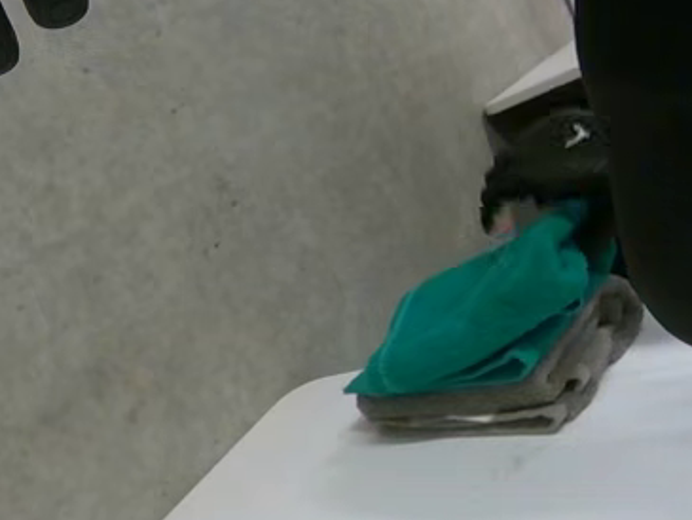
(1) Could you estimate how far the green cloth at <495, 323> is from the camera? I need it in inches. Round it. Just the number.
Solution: 23
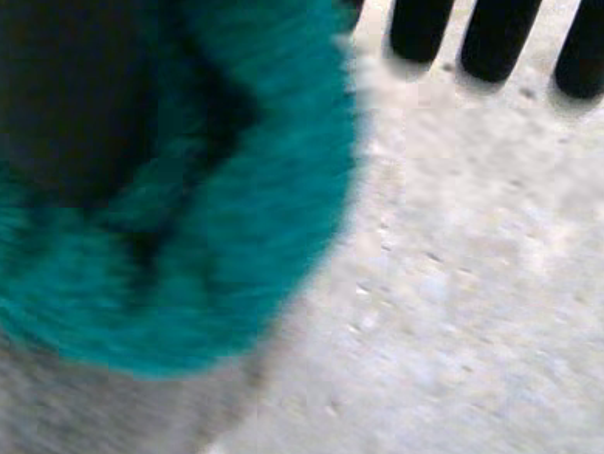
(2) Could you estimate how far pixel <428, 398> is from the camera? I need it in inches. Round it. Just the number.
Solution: 23
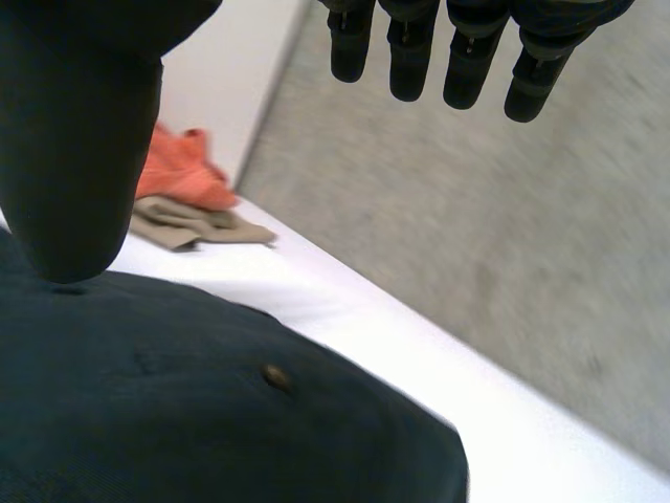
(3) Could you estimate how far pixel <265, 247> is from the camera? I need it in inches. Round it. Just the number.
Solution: 26
